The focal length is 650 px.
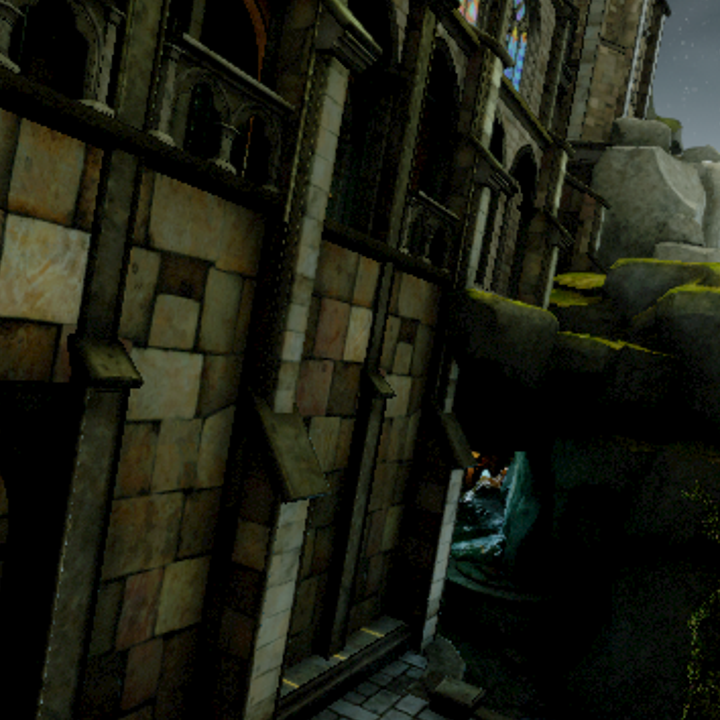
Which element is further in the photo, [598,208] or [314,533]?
[598,208]

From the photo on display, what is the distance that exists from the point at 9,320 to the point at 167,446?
106 inches

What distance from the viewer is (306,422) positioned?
1175 centimetres

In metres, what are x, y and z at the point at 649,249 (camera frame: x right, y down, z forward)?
(12.04, -4.58, 25.59)

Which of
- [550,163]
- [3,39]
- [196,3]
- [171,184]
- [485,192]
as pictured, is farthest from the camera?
[550,163]

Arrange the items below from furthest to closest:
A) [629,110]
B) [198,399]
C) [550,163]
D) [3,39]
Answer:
[629,110] > [550,163] > [198,399] > [3,39]

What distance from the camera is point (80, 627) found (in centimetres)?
824

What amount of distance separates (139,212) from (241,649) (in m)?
6.36

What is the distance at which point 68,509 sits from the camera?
785 centimetres

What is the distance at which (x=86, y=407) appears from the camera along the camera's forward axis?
7.84 m

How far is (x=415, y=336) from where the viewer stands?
14.6 m

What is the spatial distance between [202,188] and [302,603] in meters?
7.73

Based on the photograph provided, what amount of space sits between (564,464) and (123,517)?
44.8 ft

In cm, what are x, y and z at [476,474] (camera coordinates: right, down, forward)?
(850, 824, 4534)

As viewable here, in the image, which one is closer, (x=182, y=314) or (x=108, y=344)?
(x=108, y=344)

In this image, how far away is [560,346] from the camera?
16.3 m

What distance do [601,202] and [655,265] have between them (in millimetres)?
6101

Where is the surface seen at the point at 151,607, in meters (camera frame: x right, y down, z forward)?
(-2.82, 3.47, 9.50)

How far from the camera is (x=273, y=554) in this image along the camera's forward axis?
9.86 m

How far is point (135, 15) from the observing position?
26.2ft

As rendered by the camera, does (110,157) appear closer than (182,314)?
Yes

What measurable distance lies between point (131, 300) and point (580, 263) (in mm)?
20666

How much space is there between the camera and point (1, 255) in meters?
7.23
